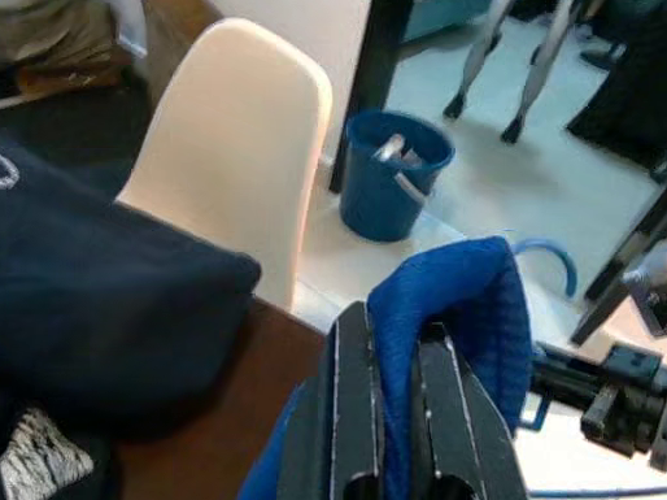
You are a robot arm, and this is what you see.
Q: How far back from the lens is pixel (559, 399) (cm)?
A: 36.9cm
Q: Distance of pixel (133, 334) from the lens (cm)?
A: 24.9cm
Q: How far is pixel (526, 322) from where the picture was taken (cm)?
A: 10.7cm
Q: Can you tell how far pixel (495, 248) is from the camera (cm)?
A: 10.4cm
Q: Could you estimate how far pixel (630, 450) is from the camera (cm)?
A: 33.9cm
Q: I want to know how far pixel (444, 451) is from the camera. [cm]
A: 6.8cm
